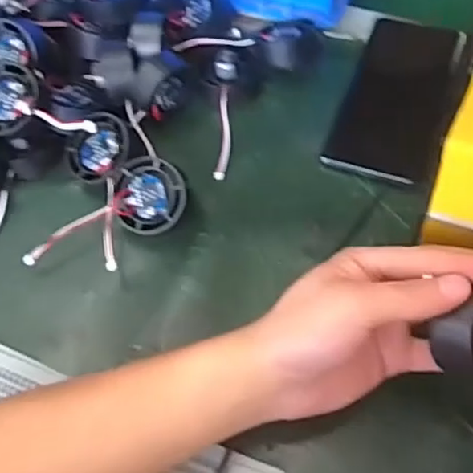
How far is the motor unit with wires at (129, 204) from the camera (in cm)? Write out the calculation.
Endpoints: (30, 266), (154, 158)
Real span ≈ 11.5 cm
Span in pixels = sqrt((154 - 30)^2 + (266 - 158)^2) = 164 px
Focal length ≈ 600 px
Depth = focal length * real span / span in pixels = 600 * 11.5 / 164 = 42.1 cm
